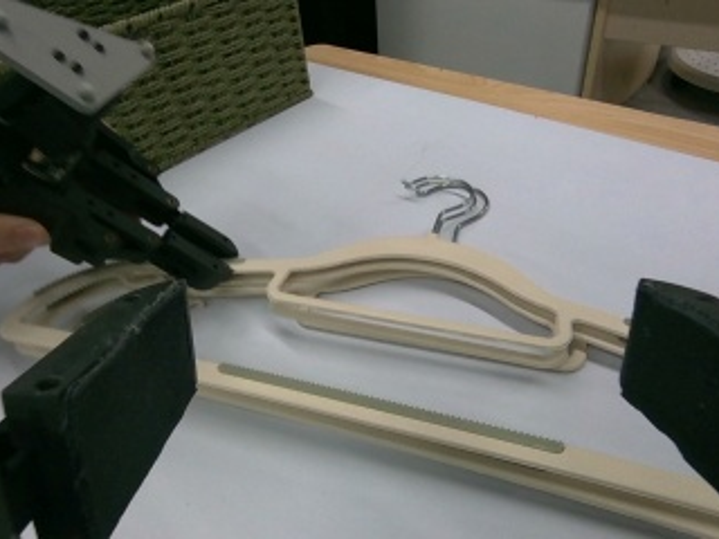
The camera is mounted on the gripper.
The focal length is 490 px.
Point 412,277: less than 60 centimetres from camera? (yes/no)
yes
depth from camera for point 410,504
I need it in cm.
19.5
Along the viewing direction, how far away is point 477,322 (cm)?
26.0
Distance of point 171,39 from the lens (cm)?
39.0
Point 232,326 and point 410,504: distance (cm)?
14.1
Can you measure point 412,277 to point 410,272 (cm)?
0.6
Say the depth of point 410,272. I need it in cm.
28.6
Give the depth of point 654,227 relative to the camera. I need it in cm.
29.9
